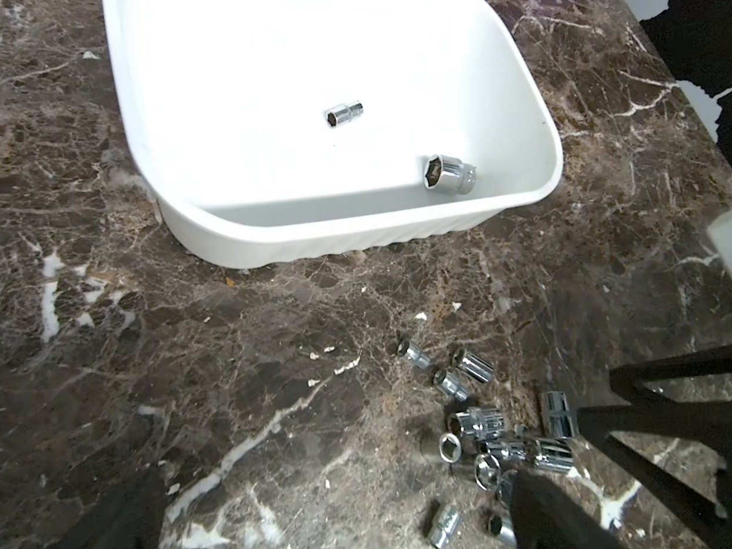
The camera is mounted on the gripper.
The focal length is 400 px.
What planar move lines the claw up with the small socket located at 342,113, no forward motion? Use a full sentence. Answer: Aiming the tool tip at the small socket located at 342,113 without moving forward requires 0.000m left and 0.056m up.
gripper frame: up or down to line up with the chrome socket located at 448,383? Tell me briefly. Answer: Move the gripper down.
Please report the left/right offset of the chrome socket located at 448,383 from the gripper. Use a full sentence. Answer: Measured left/right from the fingertips, the chrome socket located at 448,383 sits 0.061m right.
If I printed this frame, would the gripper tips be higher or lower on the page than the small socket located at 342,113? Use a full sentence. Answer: In the frame, the gripper tips appear lower than the small socket located at 342,113.
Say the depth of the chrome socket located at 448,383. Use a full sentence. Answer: The z-distance from the camera to the chrome socket located at 448,383 is 0.231m.
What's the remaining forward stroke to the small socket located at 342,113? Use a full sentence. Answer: Along where the gripper points, the separation between its tips and the small socket located at 342,113 is 0.219m.
